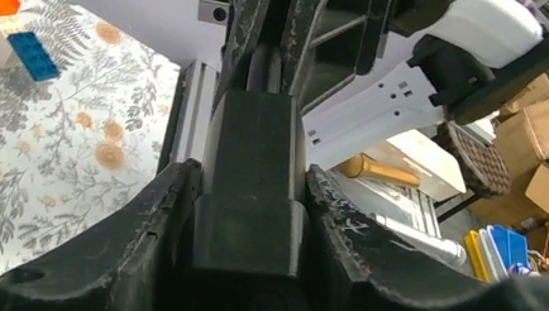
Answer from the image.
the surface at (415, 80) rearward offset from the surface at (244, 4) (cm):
39.6
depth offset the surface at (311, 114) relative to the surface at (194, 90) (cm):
-21.1
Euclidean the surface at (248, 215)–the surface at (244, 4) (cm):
8.0
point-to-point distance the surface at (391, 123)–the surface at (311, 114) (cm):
9.5
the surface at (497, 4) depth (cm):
41.2
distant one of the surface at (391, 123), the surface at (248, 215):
surface at (391, 123)
